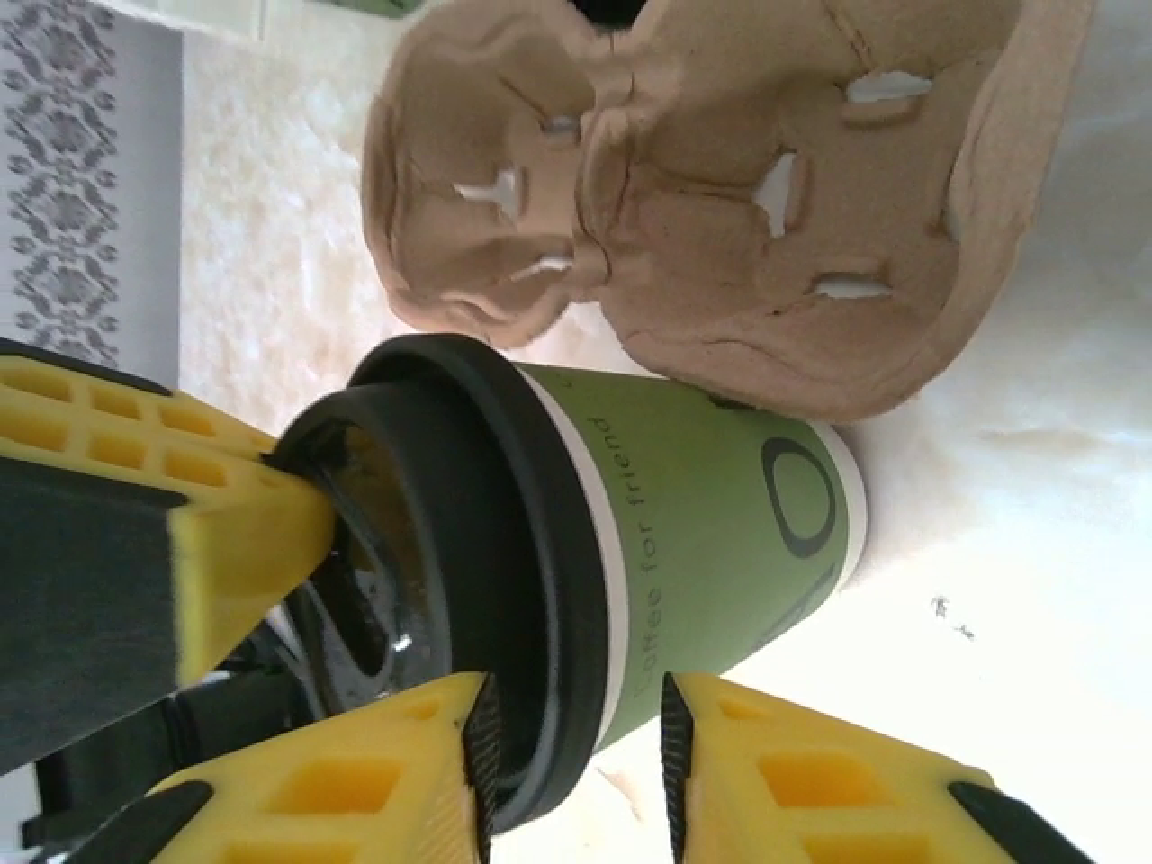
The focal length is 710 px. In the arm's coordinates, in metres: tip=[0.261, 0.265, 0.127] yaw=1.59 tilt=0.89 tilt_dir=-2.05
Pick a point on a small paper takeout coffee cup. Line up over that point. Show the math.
Small paper takeout coffee cup: pixel (720, 542)
Where the gripper would land: (927, 561)
Gap right in the picture ≈ -0.009 m
Gap up in the picture ≈ 0.014 m
Picture right, in the arm's axes = (cos(yaw), sin(yaw)) = (cos(1.59), sin(1.59)) = (-0.019, 1.000)
Picture up, in the arm's axes = (-sin(yaw), cos(yaw)) = (-1.000, -0.019)
Move = gap right * picture right + gap up * picture up = -0.009 * (-0.019, 1.000) + 0.014 * (-1.000, -0.019) = (-0.014, -0.009) m
New position = tip + move = (0.261, 0.265) + (-0.014, -0.009) = (0.247, 0.256) m
Distance to move = sqrt((-0.014)^2 + (-0.009)^2) = 0.017 m
Lined up to begin with (within 0.02 m)? 0.017 < 0.02, so yes
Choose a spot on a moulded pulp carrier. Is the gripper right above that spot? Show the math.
Moulded pulp carrier: pixel (756, 200)
Where the gripper would land: (927, 561)
Gap right in the picture ≈ -0.046 m
Gap up in the picture ≈ 0.094 m
Picture right, in the arm's axes = (cos(yaw), sin(yaw)) = (cos(1.59), sin(1.59)) = (-0.019, 1.000)
Picture up, in the arm's axes = (-sin(yaw), cos(yaw)) = (-1.000, -0.019)
Move = gap right * picture right + gap up * picture up = -0.046 * (-0.019, 1.000) + 0.094 * (-1.000, -0.019) = (-0.093, -0.048) m
New position = tip + move = (0.261, 0.265) + (-0.093, -0.048) = (0.168, 0.217) m
Distance to move = sqrt((-0.093)^2 + (-0.048)^2) = 0.105 m
Lined up (within 0.02 m)? 0.105 >= 0.02, so no
